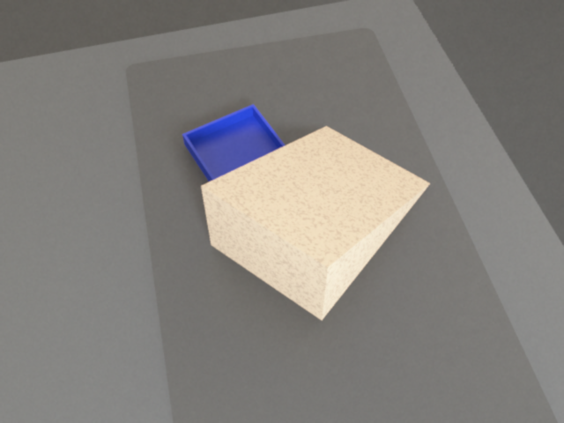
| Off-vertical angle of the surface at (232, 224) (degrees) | 0 |
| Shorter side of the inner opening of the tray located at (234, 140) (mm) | 63 |
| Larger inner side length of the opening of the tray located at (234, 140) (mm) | 76 |
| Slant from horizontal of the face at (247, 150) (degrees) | 0 |
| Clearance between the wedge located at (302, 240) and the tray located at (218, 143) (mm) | 7 |
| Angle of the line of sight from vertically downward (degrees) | 35 |
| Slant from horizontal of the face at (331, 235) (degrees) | 26 |
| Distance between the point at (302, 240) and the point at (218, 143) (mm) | 204 |
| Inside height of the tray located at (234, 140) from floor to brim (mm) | 13 |
